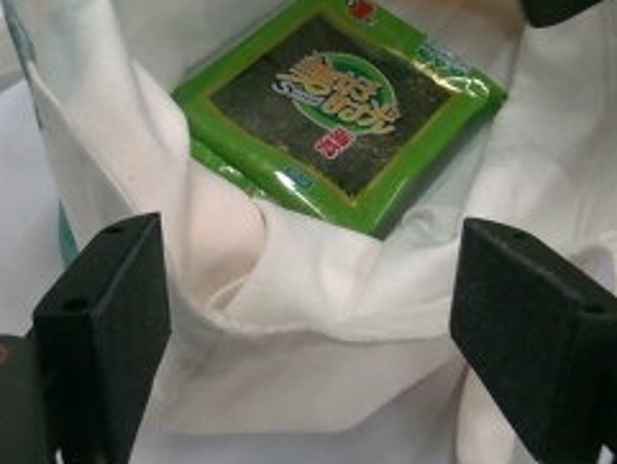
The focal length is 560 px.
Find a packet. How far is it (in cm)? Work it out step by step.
Location: (328, 108)
Edge pixels: (237, 47), (429, 178)
Span in the image = sqrt((429 - 237)**2 + (178 - 47)**2) = 232 px
Physical span ~ 10.6 cm
Depth = focal length * physical span / span in the image = 560 * 10.6 / 232 = 25.6 cm
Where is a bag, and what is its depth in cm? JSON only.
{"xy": [313, 303], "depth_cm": 17.9}
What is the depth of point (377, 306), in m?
0.180
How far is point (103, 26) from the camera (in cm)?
16.6
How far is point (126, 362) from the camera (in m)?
0.086
